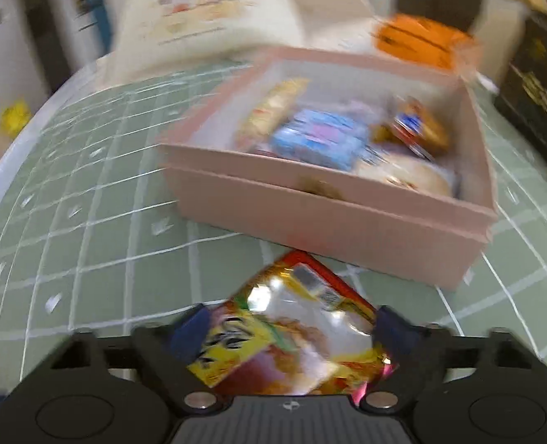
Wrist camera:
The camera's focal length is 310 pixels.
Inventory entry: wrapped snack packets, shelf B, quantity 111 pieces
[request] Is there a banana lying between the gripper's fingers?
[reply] No, there isn't.
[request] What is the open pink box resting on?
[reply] The open pink box is resting on a green checked surface.
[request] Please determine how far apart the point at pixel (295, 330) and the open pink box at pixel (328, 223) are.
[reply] Approximately 64 mm.
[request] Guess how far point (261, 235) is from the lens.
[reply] Approximately 204 mm.
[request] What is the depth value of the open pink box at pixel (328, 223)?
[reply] Approximately 166 mm.
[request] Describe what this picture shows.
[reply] A black gripper is positioned at a shiny, colourful packet on a green checked surface, with an open pink box of assorted small items behind it.
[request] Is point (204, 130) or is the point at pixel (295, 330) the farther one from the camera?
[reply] Point (204, 130).
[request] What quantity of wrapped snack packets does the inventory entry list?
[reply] The entry lists 111 pieces.
